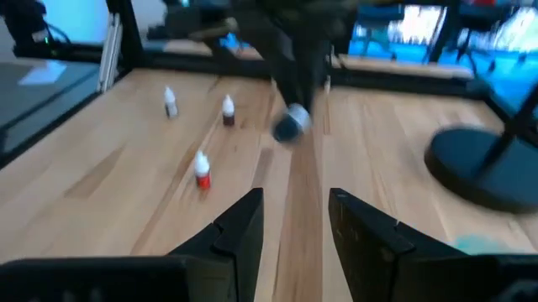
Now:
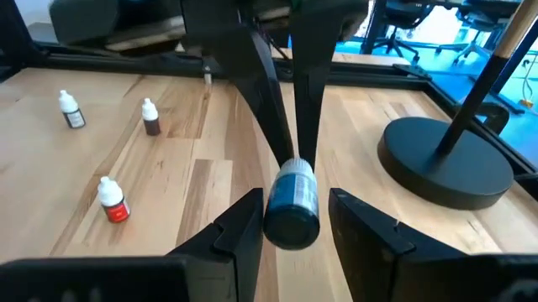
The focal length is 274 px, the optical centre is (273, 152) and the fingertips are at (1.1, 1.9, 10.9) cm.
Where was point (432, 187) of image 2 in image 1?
[476, 191]
